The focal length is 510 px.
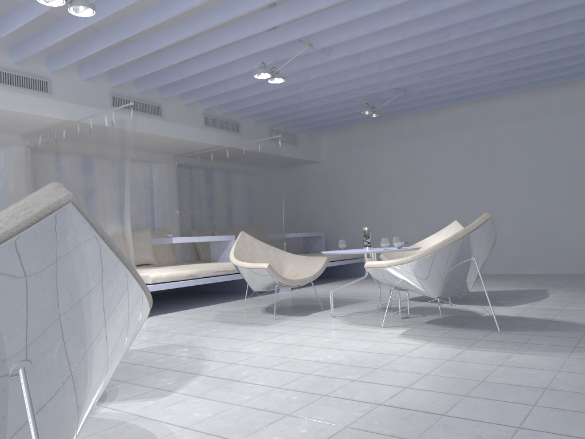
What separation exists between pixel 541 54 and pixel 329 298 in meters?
3.56

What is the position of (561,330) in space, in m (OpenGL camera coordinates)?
(1.66, -0.69, -3.13)

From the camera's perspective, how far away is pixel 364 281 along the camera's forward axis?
284 inches

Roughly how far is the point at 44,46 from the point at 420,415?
4316 millimetres

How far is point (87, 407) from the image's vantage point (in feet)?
3.46

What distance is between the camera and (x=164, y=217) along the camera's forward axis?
751cm

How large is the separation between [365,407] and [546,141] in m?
6.19

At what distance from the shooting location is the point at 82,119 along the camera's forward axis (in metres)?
5.08

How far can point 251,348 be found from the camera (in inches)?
121

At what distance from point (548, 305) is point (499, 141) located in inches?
147

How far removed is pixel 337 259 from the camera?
289 inches

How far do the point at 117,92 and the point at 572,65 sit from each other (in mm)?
5328

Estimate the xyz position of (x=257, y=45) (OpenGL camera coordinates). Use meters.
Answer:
(-0.33, 1.65, -4.82)

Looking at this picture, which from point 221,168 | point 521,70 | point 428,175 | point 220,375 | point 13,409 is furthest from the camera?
point 428,175

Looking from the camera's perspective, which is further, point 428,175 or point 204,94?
point 428,175

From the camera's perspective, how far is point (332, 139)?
8.95 m

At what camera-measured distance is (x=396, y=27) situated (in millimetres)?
4729

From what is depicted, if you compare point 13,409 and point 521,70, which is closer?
point 13,409

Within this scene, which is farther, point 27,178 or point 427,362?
point 27,178

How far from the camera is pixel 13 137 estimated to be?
573 centimetres

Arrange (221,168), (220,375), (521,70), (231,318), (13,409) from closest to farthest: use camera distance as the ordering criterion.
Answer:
(13,409) < (220,375) < (231,318) < (521,70) < (221,168)

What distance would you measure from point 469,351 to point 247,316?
217cm

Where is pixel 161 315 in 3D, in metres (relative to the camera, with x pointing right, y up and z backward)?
(-1.24, -0.91, -4.82)
